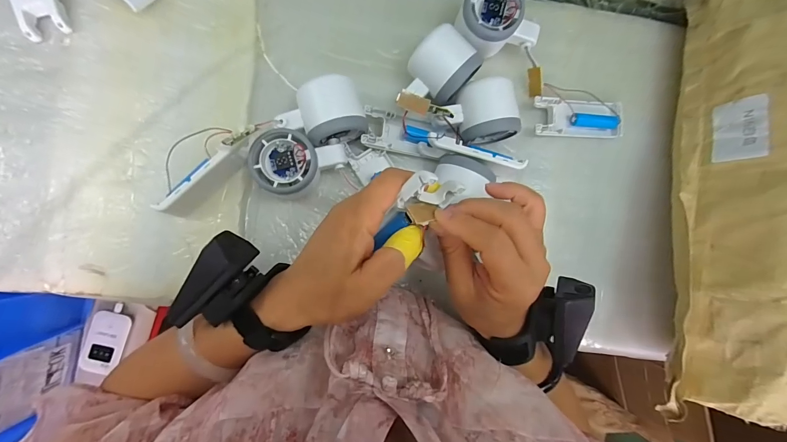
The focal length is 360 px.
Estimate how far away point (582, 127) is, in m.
0.380
